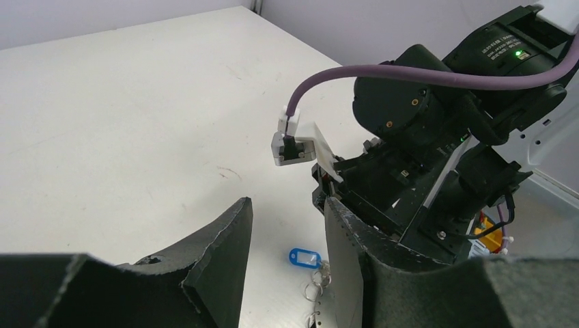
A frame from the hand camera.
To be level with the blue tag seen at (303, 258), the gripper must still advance 77 mm.
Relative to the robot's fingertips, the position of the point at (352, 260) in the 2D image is lower.
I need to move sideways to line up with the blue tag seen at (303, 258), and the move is 15 mm to the right.
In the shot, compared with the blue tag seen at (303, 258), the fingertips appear higher.
